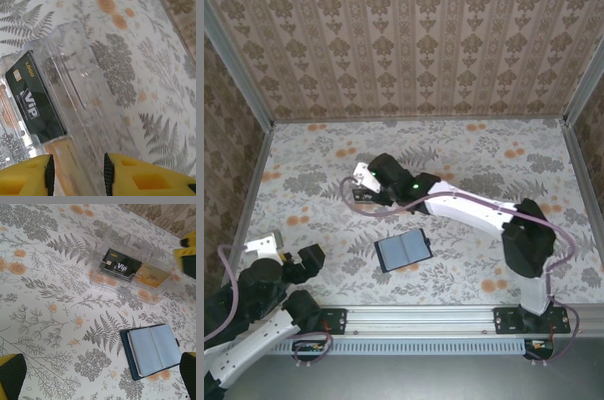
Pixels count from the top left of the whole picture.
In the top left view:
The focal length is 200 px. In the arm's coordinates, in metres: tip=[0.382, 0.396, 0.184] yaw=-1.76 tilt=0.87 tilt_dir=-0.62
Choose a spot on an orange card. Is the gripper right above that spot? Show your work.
Orange card: at (65, 161)
Spot straight below the gripper: (15, 158)
Gap right in the picture ≈ 0.039 m
Gap up in the picture ≈ -0.003 m
Picture right, in the arm's axes = (cos(yaw), sin(yaw)) = (cos(-1.76), sin(-1.76)) = (-0.188, -0.982)
Picture up, in the arm's axes = (-sin(yaw), cos(yaw)) = (0.982, -0.188)
Move = gap right × picture right + gap up × picture up = 0.039 × (-0.188, -0.982) + (-0.003) × (0.982, -0.188) = (-0.010, -0.038) m
Goal = tip + move = (0.382, 0.396) + (-0.010, -0.038) = (0.372, 0.358) m
Length of the move = √((-0.010)² + (-0.038)²) = 0.039 m
Lined up (within 0.02 m)? 0.039 ≥ 0.02, so no
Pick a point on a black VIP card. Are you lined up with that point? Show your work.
Black VIP card: at (34, 102)
Spot straight below the gripper: (15, 158)
Gap right in the picture ≈ 0.005 m
Gap up in the picture ≈ 0.054 m
Picture right, in the arm's axes = (cos(yaw), sin(yaw)) = (cos(-1.76), sin(-1.76)) = (-0.188, -0.982)
Picture up, in the arm's axes = (-sin(yaw), cos(yaw)) = (0.982, -0.188)
Move = gap right × picture right + gap up × picture up = 0.005 × (-0.188, -0.982) + 0.054 × (0.982, -0.188) = (0.052, -0.015) m
Goal = tip + move = (0.382, 0.396) + (0.052, -0.015) = (0.434, 0.381) m
Length of the move = √(0.052² + (-0.015)²) = 0.054 m
Lined up (within 0.02 m)? 0.054 ≥ 0.02, so no
